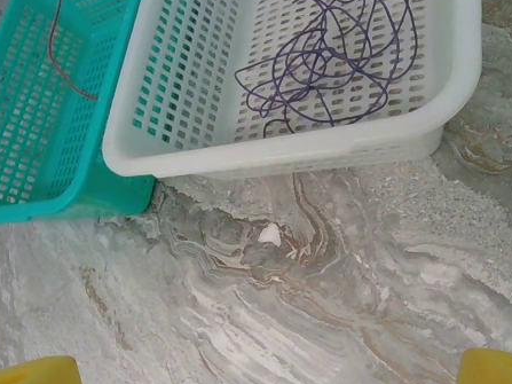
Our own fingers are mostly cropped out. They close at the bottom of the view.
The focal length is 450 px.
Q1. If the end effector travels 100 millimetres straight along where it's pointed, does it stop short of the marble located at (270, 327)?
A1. yes

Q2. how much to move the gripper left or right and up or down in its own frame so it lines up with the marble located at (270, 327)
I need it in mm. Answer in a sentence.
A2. To center the marble located at (270, 327) on the tool axis, the gripper moves 5 millimetres right and 152 millimetres down.

